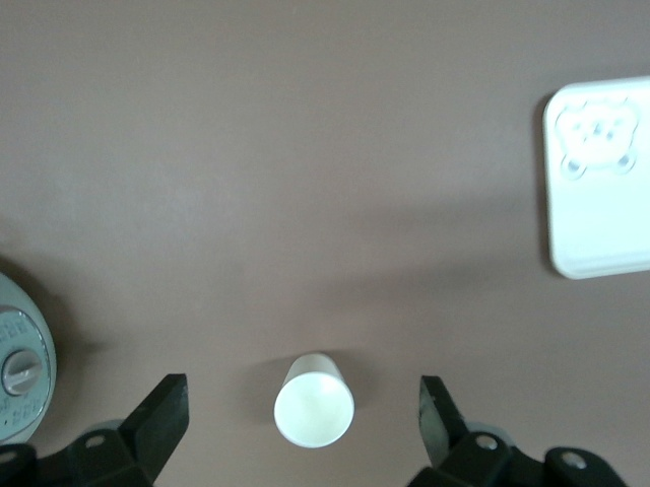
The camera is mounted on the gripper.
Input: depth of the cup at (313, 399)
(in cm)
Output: 37.6cm
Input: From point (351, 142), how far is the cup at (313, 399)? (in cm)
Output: 27.5cm
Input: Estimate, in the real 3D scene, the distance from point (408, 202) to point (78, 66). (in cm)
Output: 38.6cm
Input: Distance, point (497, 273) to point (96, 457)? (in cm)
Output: 45.3cm
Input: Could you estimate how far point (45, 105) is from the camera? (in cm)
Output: 41.6cm
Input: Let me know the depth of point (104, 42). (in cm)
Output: 41.4cm
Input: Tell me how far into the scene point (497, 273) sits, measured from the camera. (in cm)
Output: 46.9cm
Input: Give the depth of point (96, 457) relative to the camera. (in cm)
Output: 9.8cm
